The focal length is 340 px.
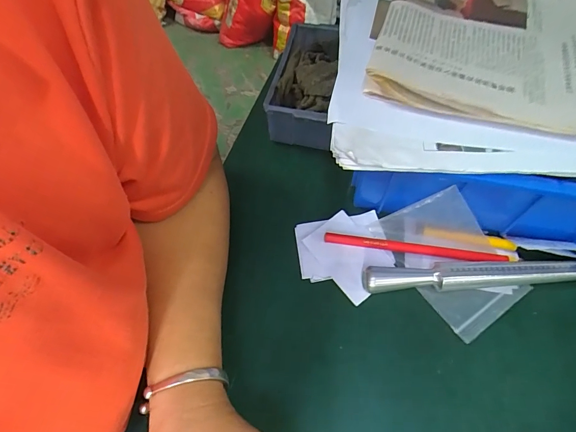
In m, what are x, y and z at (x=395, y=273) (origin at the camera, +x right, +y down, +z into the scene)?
(0.089, 0.047, 0.282)

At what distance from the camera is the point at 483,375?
0.845ft

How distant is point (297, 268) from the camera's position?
30.3cm

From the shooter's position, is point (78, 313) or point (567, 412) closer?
point (78, 313)

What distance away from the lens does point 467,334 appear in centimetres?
27.1

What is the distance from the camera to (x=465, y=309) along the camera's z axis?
0.281 meters

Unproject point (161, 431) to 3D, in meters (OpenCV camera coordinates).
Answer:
(-0.064, 0.110, 0.175)

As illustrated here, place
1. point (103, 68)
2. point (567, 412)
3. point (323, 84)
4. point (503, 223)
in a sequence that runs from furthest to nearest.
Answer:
1. point (323, 84)
2. point (503, 223)
3. point (567, 412)
4. point (103, 68)

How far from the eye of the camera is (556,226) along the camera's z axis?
28.6 cm

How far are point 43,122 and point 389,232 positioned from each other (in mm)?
262

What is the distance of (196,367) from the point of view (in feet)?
0.660

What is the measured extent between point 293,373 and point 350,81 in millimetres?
238

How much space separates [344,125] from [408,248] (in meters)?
0.123

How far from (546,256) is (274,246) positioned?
0.231m

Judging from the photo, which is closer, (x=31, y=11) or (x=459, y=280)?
(x=31, y=11)

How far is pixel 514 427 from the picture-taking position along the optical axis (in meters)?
0.240

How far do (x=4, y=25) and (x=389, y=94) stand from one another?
24.0cm

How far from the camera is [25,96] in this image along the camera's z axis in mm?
112

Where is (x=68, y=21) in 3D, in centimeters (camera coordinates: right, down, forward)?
(-7.3, -6.4, 11.3)

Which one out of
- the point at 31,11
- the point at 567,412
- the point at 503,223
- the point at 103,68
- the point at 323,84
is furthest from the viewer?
the point at 323,84

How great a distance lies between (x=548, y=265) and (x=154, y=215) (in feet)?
1.022

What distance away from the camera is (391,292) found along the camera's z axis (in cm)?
29.1

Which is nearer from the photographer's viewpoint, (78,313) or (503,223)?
(78,313)
